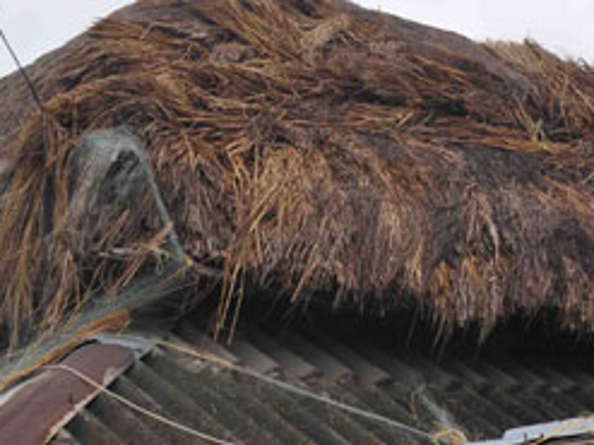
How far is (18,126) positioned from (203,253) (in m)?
1.85

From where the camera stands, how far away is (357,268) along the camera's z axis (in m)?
5.35

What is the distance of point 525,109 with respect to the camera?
691 cm

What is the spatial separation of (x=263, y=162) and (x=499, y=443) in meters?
1.77

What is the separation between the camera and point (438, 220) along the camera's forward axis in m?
5.66

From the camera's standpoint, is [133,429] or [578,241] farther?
[578,241]

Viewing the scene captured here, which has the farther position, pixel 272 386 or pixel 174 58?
pixel 174 58

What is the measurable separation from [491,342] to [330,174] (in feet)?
3.66

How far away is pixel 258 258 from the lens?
5186 mm

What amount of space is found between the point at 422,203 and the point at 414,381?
80 centimetres

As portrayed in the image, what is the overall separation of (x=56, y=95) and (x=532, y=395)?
257cm

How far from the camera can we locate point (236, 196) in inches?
210

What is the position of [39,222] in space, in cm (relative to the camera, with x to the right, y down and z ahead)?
(-110, 0, 561)

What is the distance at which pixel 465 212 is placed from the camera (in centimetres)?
572

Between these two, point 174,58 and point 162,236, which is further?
point 174,58

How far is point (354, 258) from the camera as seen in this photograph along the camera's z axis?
17.6 ft

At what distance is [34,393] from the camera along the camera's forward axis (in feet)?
14.9

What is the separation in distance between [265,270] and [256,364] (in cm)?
38

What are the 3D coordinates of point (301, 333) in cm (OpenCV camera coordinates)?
(2, 48, 560)

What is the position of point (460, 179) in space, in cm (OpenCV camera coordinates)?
(77, -20, 593)

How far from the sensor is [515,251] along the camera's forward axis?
223 inches
